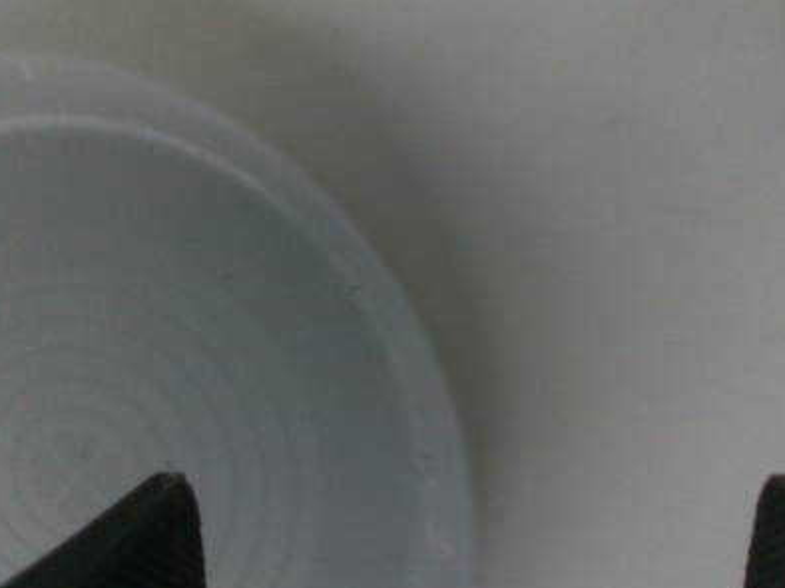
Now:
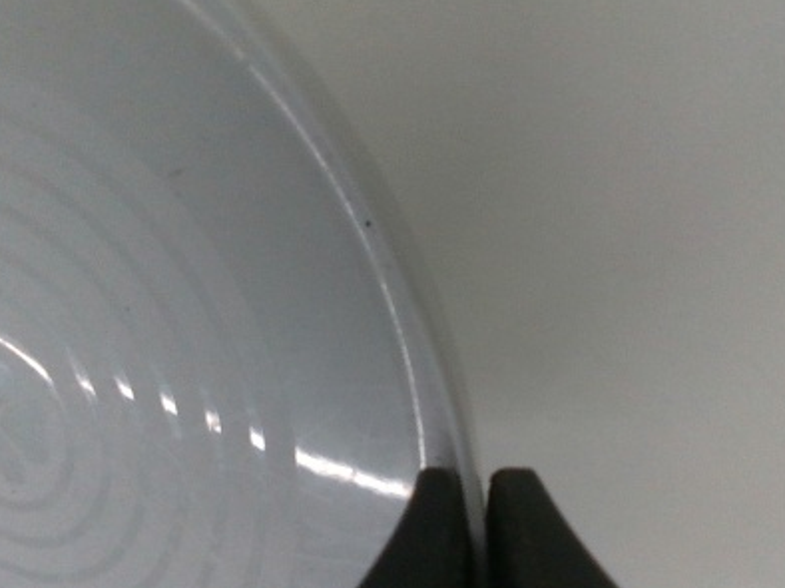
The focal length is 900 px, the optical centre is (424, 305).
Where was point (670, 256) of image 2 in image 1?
out of view
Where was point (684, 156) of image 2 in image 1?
out of view
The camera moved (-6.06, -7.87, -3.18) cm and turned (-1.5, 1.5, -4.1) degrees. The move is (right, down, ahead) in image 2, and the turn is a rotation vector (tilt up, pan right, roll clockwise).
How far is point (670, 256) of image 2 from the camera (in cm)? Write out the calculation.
Same point in image 1: out of view, so can't triangulate
Estimated depth ≈ 21.6 cm
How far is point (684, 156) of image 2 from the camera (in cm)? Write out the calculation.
Same point in image 1: out of view, so can't triangulate
Estimated depth ≈ 21.2 cm
